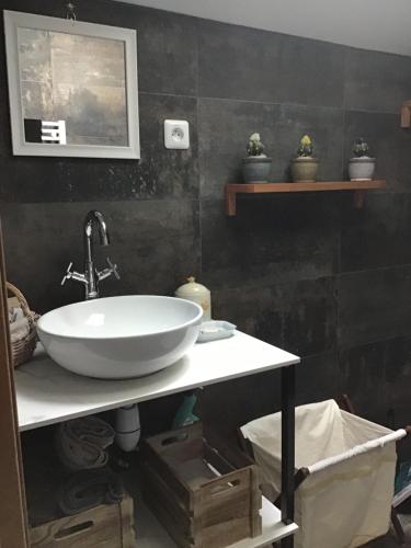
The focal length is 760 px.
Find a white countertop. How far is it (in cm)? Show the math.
Location: (98, 395)
Opposite edges: (19, 401), (297, 357)
Apparent size = √((297 - 19)² + (401 - 357)²) = 281 px
Physical size ≈ 72.7 cm
Distance = focal length × physical size / apparent size = 760 × 72.7 / 281 = 196.6 cm
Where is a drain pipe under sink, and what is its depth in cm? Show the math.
Location: (127, 427)
Opposite edges: (127, 452), (128, 406)
Apparent size = √((128 - 127)² + (452 - 406)²) = 46 px
Physical size ≈ 13.9 cm
Distance = focal length × physical size / apparent size = 760 × 13.9 / 46 = 229.7 cm
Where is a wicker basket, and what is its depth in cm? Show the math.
Location: (31, 338)
Opposite edges: (12, 284), (24, 362)
Apparent size = √((24 - 12)² + (362 - 284)²) = 79 px
Physical size ≈ 20.8 cm
Distance = focal length × physical size / apparent size = 760 × 20.8 / 79 = 200.1 cm
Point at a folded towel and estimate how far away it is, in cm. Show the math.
Location: (89, 491)
Opposite edges: (57, 501), (121, 481)
Apparent size = √((121 - 57)² + (501 - 481)²) = 67 px
Physical size ≈ 18.3 cm
Distance = focal length × physical size / apparent size = 760 × 18.3 / 67 = 207.6 cm
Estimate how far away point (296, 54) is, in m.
2.62
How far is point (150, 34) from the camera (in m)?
2.32
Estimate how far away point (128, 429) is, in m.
2.27
